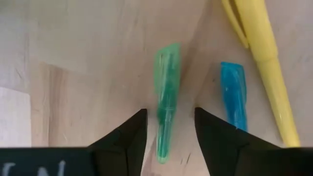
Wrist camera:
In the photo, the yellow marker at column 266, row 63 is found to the right of the gripper.
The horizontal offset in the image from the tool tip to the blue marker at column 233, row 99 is 0.04 m right.
